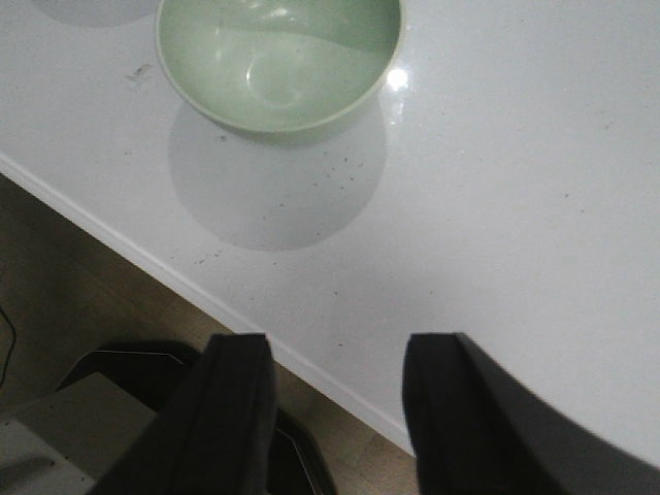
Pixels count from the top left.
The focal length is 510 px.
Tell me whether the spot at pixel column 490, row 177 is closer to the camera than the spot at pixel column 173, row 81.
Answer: No
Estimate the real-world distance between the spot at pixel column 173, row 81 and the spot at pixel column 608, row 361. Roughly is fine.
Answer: About 27 cm
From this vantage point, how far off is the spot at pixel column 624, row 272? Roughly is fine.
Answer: About 29 cm
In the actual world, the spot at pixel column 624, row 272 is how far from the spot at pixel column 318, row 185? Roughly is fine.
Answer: About 18 cm
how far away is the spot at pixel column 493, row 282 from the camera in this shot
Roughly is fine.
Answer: About 29 cm
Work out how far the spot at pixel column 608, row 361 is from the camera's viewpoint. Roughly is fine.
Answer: About 28 cm
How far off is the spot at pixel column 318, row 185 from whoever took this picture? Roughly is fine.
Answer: About 31 cm
